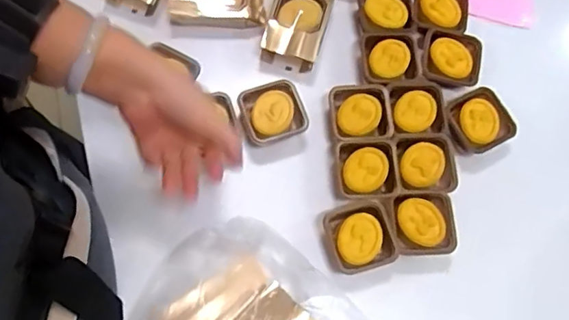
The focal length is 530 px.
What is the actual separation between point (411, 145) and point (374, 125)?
0.147ft

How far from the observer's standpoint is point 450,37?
2.028 ft

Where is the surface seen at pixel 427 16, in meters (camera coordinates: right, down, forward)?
(0.168, -0.170, 0.634)

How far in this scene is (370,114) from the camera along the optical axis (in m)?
0.571

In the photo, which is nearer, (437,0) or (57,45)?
(57,45)

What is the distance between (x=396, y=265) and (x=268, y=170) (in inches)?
6.42

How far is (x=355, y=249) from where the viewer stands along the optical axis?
0.529 metres

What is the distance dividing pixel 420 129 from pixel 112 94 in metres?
0.325

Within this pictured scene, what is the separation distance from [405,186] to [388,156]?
0.035 meters

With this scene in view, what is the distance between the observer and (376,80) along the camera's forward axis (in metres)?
0.596

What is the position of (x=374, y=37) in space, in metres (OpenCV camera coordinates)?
(0.104, -0.142, 0.620)

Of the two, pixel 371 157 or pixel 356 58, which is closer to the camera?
pixel 371 157

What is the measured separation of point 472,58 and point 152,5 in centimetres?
37.1

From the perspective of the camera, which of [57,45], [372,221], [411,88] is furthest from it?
[411,88]

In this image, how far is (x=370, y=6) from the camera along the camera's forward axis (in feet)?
2.067

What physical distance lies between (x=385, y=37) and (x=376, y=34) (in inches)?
0.46

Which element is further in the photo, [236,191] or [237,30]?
[237,30]

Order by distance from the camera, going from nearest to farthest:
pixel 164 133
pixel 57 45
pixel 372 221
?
pixel 57 45
pixel 164 133
pixel 372 221

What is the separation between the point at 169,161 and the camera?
0.478 m

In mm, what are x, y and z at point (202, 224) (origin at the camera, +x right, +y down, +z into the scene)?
(-82, 64, 530)

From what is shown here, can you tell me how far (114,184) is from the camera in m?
0.546

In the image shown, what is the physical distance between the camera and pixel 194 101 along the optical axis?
1.402 feet

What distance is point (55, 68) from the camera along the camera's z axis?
40.3 centimetres
